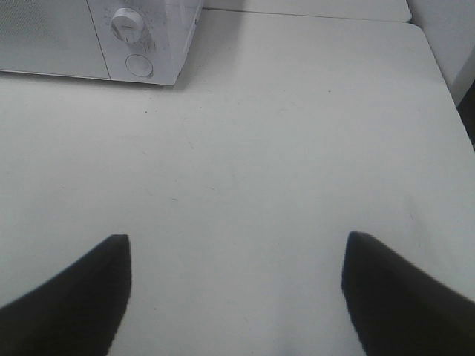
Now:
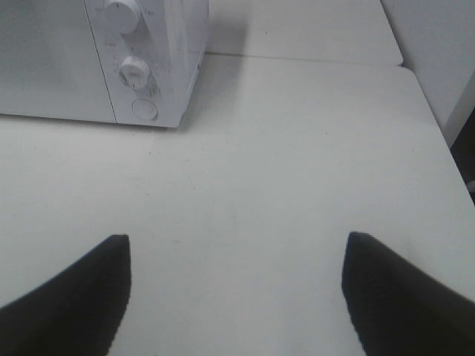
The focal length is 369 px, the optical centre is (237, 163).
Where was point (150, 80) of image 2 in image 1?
[144, 33]
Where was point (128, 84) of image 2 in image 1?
[120, 38]
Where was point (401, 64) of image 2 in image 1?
[409, 21]
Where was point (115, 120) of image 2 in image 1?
[109, 77]
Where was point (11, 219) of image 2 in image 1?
[5, 177]
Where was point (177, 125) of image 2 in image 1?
[173, 83]
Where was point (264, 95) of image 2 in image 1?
[265, 52]
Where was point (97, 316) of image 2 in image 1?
on the gripper
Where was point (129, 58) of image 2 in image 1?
[121, 10]
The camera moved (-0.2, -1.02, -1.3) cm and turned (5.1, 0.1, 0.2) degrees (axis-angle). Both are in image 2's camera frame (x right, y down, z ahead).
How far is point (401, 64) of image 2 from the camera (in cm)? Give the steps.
Match in image 1: (409, 21)
Lens distortion: small
Without the rotation = (409, 21) rotated by (-5.1, -0.1, -0.2) degrees = (403, 57)
Shift in y = 57 - 64 = -7 px, too small to triangulate
Depth by eye: about 74.7 cm
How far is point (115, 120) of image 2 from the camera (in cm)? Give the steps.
Match in image 1: (109, 77)
Lens distortion: small
Without the rotation = (109, 77) rotated by (-5.1, -0.1, -0.2) degrees = (110, 111)
Shift in y = 111 - 120 = -9 px, too small to triangulate
Depth by eye: about 54.5 cm
